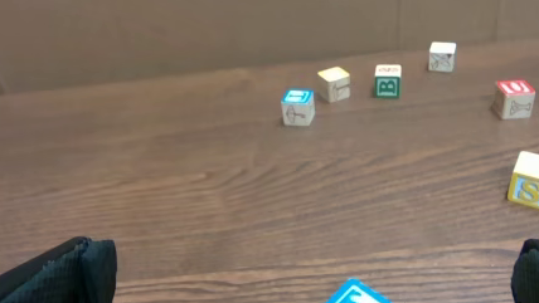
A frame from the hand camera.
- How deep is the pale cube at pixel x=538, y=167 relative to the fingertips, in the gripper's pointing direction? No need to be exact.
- Roughly 8 inches.
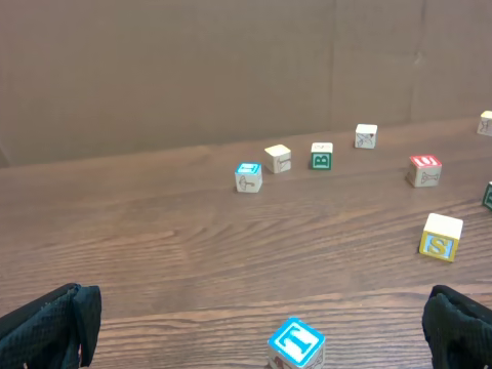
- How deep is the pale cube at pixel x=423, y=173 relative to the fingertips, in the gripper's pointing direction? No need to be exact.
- Roughly 12 inches.
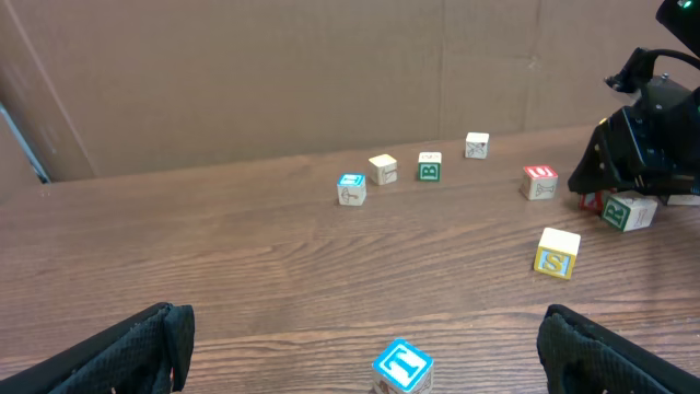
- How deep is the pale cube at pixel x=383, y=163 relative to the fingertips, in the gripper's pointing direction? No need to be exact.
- Roughly 15 inches.
